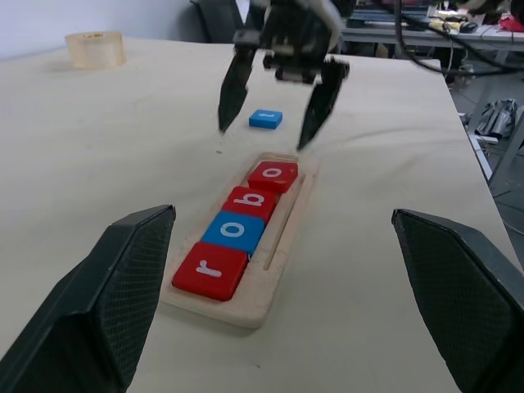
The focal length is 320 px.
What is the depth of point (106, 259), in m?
0.064
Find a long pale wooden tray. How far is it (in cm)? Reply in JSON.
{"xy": [246, 310], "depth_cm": 16.4}
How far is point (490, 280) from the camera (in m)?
0.062
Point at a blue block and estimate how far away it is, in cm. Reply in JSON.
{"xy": [235, 231], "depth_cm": 20.3}
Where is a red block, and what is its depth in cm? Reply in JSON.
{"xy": [210, 272], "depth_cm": 17.6}
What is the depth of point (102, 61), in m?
0.580
